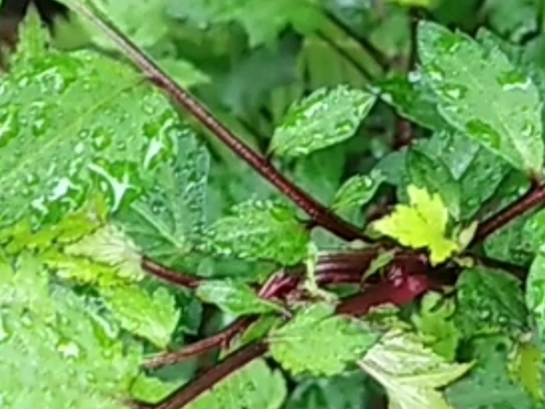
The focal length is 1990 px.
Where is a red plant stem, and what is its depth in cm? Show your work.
Pixel: (226, 134)
Edge pixels: (74, 4), (362, 242)
Apparent size = sqrt((362 - 74)^2 + (242 - 4)^2) = 374 px
Physical size: about 9.2 cm
Distance from the camera = focal length * physical size / apparent size = 1990 * 9.2 / 374 = 49.0 cm
